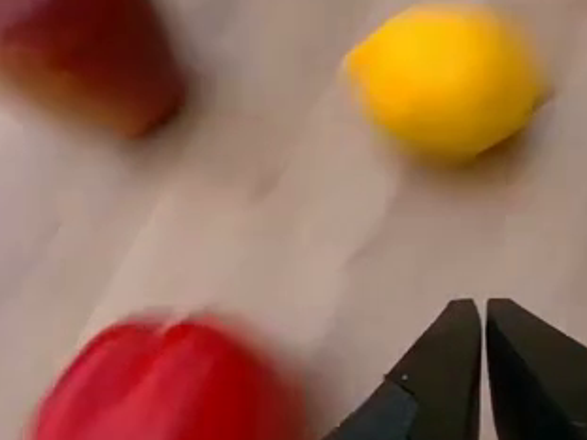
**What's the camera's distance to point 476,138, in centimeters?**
21.3 cm.

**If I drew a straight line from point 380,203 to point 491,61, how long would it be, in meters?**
Close to 0.072 m.

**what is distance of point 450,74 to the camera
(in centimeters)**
The depth is 20.6 cm.

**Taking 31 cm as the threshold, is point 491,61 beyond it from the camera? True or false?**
false

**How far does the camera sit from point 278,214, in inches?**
Its depth is about 10.2 in.

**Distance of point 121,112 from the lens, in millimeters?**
264 mm.

